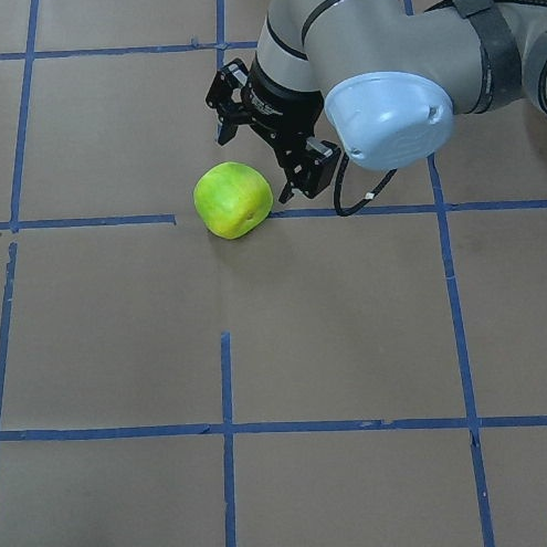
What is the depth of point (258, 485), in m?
0.76
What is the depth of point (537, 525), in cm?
73.5
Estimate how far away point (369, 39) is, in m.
0.51
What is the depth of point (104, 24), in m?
1.01
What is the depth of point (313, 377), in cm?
80.2
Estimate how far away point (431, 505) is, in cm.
74.5
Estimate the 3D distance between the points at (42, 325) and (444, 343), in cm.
43.0
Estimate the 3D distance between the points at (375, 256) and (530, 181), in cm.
20.0
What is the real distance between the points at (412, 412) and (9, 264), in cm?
46.4
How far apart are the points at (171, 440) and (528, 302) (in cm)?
40.6
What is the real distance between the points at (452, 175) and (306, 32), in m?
0.41
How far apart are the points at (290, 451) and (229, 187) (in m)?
0.28
